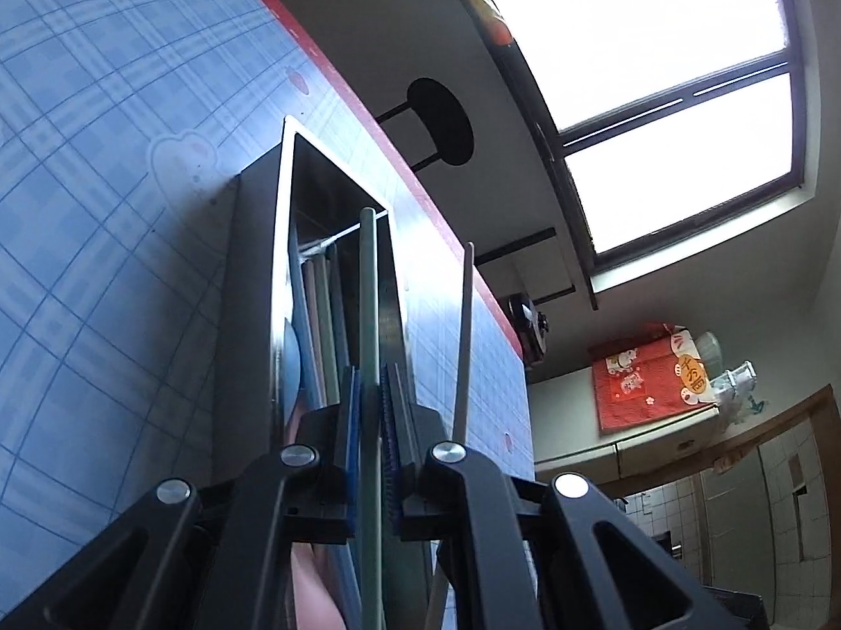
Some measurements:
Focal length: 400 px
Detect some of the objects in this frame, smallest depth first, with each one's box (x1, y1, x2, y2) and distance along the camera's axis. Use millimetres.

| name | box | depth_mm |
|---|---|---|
| black stool | [376, 78, 474, 172] | 925 |
| red cloth | [592, 330, 713, 433] | 1362 |
| white cabinet | [528, 367, 724, 483] | 1513 |

